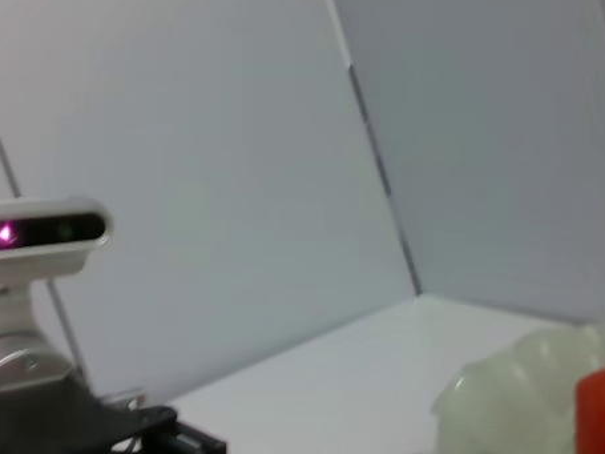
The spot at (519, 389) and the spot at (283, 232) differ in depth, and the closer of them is the spot at (519, 389).
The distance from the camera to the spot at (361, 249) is 98.2cm.
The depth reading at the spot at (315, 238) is 96.2cm.
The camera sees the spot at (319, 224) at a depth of 96.3cm.
